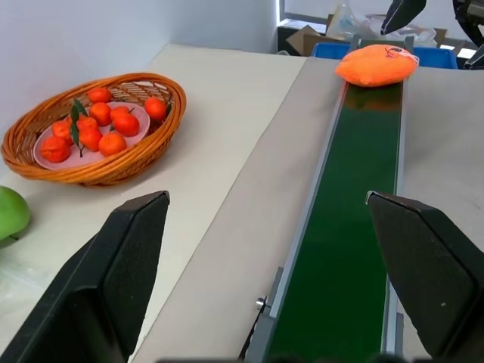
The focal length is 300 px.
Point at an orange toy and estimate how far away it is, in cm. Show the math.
Position in the image: (379, 64)
Edges: (338, 65), (417, 65)
Size in the image = 417 - 338 = 79 px
Real size ~ 11.4 cm
Depth = focal length * real size / size in the image = 300 * 11.4 / 79 = 43.3 cm
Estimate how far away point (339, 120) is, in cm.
41.1
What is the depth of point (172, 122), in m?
0.43
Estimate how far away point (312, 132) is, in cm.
47.2
